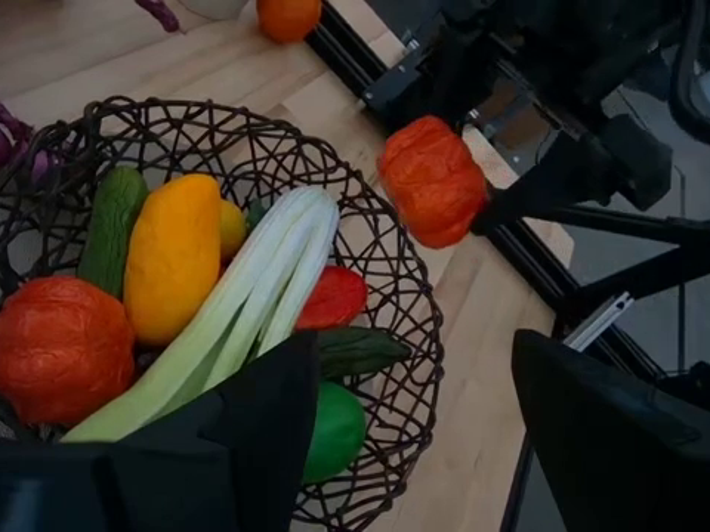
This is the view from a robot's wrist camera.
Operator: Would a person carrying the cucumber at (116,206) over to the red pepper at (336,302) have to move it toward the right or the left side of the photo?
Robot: right
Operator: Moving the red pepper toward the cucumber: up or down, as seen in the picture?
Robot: up
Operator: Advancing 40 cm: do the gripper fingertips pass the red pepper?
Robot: yes
